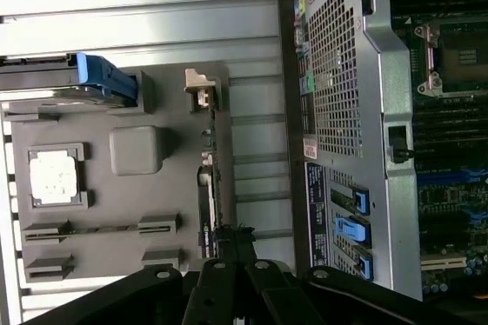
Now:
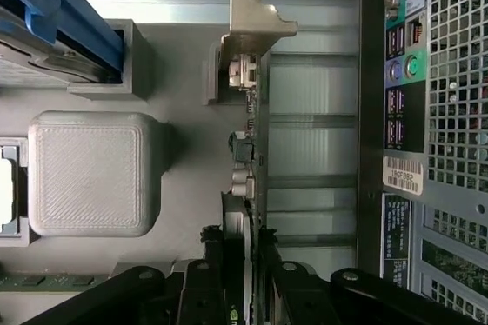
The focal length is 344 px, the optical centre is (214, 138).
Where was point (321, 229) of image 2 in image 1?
[271, 189]
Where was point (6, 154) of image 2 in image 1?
[70, 154]
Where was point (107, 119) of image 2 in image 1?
[138, 128]
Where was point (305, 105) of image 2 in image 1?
[254, 109]
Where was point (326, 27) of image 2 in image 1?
[263, 58]
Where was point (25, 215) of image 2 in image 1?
[84, 190]
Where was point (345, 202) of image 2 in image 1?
[283, 170]
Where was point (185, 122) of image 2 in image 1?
[178, 126]
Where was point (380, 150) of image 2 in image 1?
[300, 135]
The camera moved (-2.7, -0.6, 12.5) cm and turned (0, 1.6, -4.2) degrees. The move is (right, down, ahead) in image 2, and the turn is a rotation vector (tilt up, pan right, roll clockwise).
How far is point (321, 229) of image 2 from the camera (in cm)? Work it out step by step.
Match in image 1: (271, 189)
Lens distortion: small
With the camera's turn undone = (271, 189) rotated by (0, -1.6, 4.2) degrees = (257, 192)
Disparity in x = 257 − 321 = -64 px
Pixels from centre = 257 − 214 = 43 px
Depth = (focal length × move right − pixels from centre × move ahead) / disparity = (344 × (-2.7) − 43 × 12.5) / (-64) = (-928.8 − 537.5) / (-64) = -1466.3 / (-64) = 22.9 cm
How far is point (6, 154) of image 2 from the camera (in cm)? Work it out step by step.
Match in image 1: (70, 154)
Lens distortion: small
With the camera's turn undone = (70, 154) rotated by (0, -1.6, 4.2) degrees = (58, 143)
Disparity in x = 58 − 6 = 52 px
Pixels from centre = 58 − 214 = -156 px
Depth = (focal length × move right − pixels from centre × move ahead) / disparity = (344 × (-2.7) − (-156) × 12.5) / 52 = (-928.8 − (-1950)) / 52 = 1021.2 / 52 = 19.6 cm
